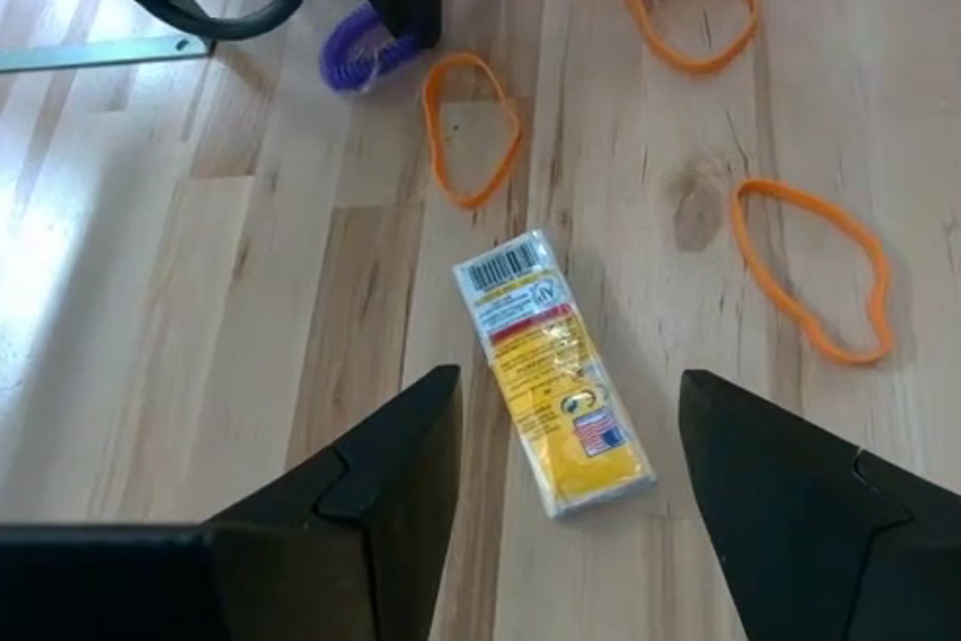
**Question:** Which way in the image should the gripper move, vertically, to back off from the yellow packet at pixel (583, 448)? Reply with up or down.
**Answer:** up

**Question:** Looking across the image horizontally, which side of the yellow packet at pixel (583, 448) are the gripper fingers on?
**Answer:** left

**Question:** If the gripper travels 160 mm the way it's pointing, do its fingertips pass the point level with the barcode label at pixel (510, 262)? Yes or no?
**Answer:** yes

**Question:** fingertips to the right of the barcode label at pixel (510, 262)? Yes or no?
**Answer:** yes

